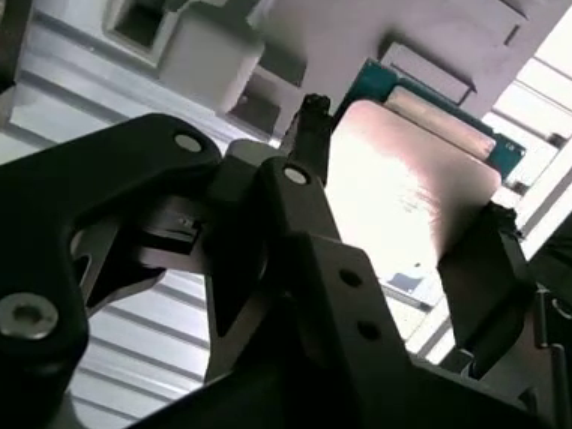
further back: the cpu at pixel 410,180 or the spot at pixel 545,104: The spot at pixel 545,104.
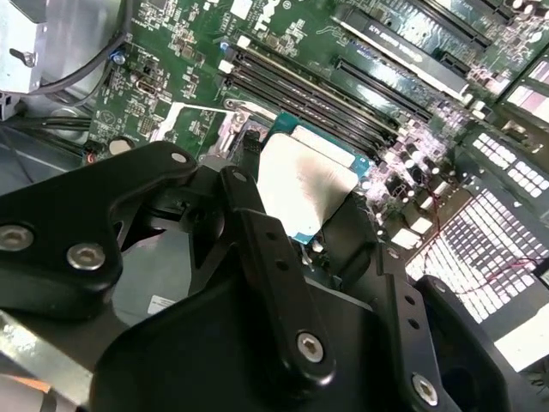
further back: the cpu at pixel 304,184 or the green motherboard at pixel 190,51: The green motherboard.
